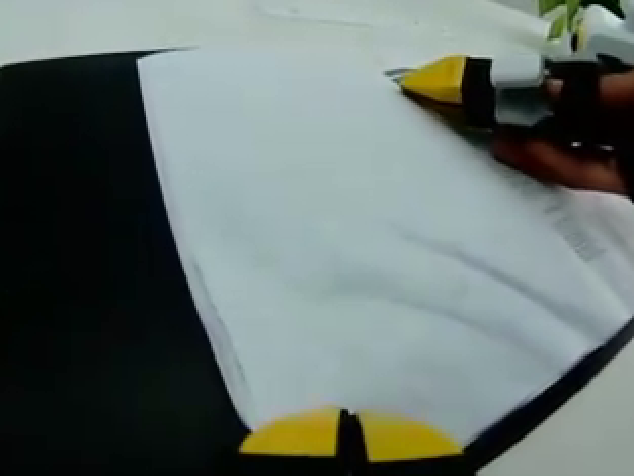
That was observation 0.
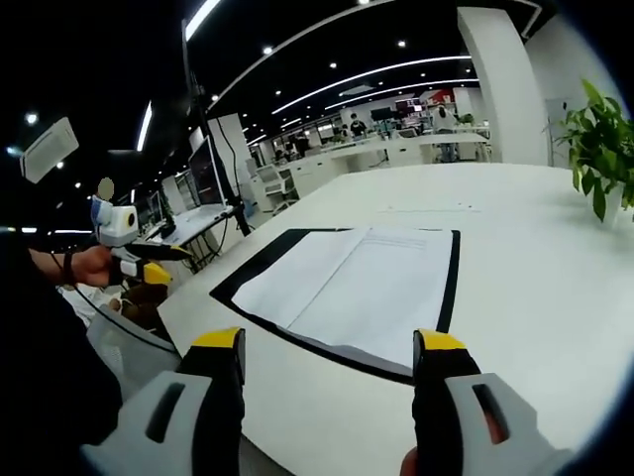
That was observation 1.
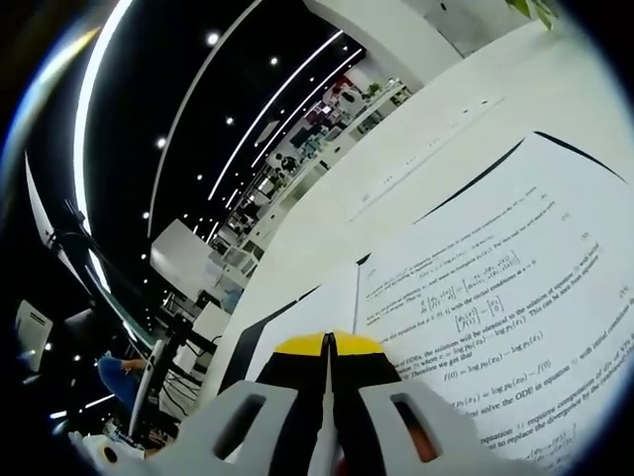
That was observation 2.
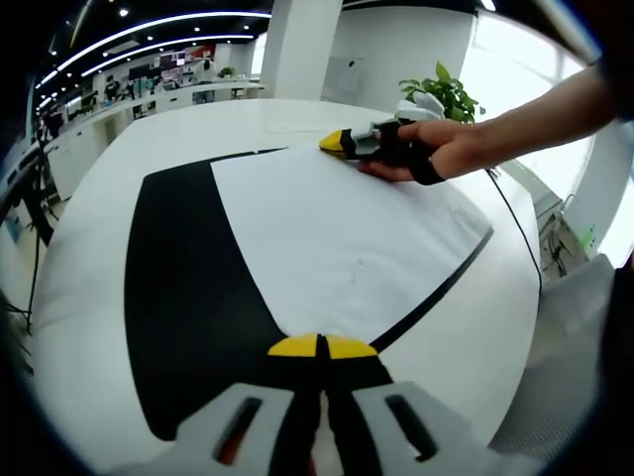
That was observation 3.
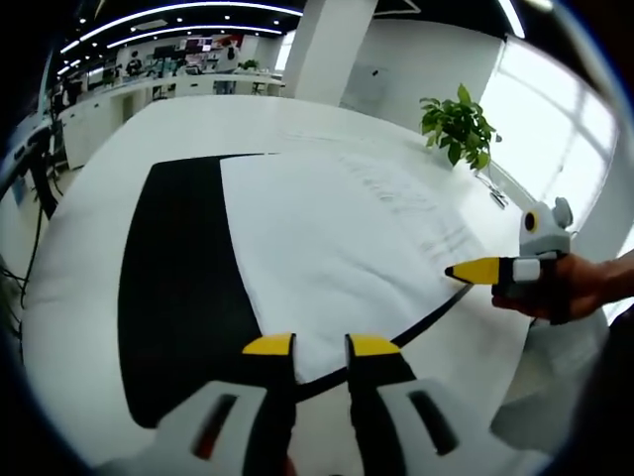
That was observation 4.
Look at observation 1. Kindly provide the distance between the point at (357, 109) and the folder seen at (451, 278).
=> 6.424 m.
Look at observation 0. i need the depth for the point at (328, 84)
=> 0.289 m.
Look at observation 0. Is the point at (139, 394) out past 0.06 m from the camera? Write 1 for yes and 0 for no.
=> 1
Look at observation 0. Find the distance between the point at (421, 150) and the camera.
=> 0.246 m.
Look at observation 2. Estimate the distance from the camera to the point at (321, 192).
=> 0.672 m.
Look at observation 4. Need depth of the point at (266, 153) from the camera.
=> 0.320 m.
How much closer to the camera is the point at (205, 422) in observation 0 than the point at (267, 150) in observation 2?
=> 5.204 m.
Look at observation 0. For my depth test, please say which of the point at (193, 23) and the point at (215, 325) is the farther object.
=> The point at (193, 23).
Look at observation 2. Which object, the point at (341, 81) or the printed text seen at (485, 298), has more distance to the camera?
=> The point at (341, 81).
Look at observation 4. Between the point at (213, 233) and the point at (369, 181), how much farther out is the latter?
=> 0.144 m.
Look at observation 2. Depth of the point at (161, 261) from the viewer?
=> 3.496 m.
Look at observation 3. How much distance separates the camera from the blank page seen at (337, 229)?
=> 0.197 m.
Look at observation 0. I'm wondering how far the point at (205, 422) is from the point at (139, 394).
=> 0.022 m.
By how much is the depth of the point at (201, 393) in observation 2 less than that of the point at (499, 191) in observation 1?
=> 0.142 m.
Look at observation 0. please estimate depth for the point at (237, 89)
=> 0.259 m.
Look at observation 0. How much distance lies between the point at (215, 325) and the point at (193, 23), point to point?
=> 0.317 m.
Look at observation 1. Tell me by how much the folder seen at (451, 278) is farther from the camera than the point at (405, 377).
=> 0.096 m.
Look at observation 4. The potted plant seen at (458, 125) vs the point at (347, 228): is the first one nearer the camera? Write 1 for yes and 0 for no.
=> 0
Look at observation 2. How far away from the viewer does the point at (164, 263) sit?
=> 3.521 m.
